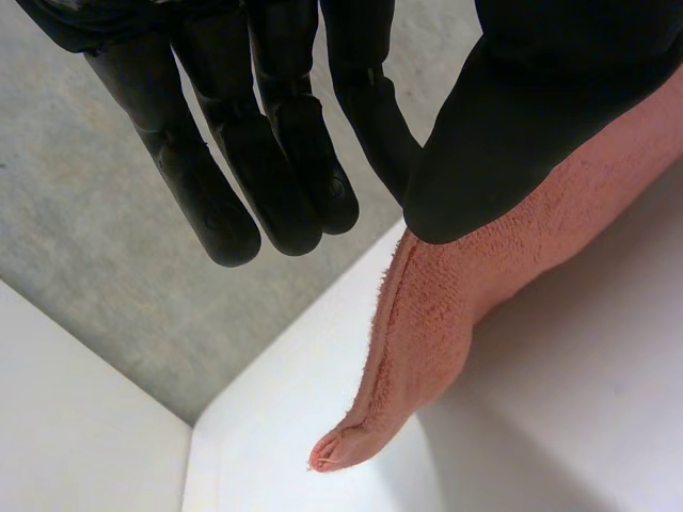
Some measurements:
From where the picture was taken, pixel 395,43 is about 69.6 cm away.
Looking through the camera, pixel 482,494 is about 25.6 cm away.
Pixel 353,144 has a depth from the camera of 70.7 cm.
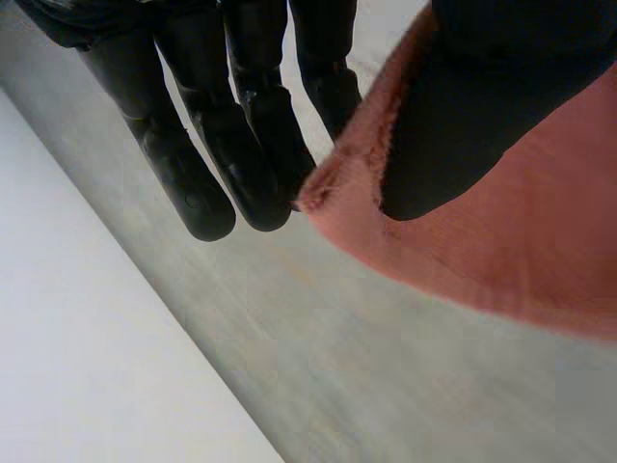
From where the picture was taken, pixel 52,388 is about 47.1 cm away.
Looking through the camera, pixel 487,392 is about 50.2 cm away.
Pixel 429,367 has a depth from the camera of 53.2 cm.
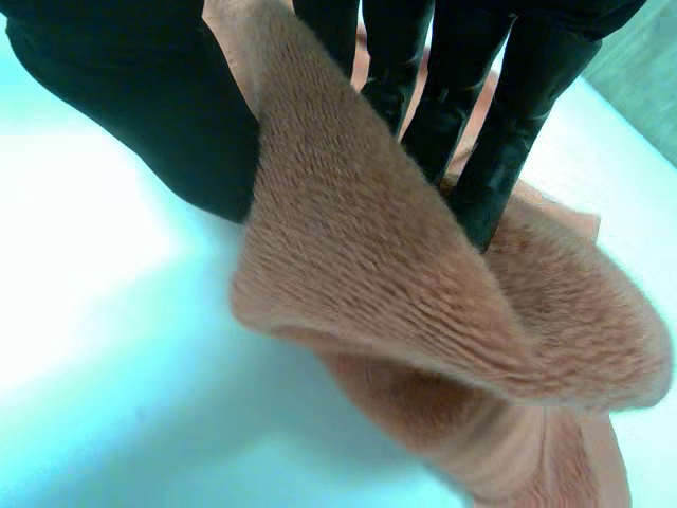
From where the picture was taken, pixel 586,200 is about 40.6 cm away.
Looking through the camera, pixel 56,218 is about 20.5 cm away.
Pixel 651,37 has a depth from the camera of 57.0 cm.
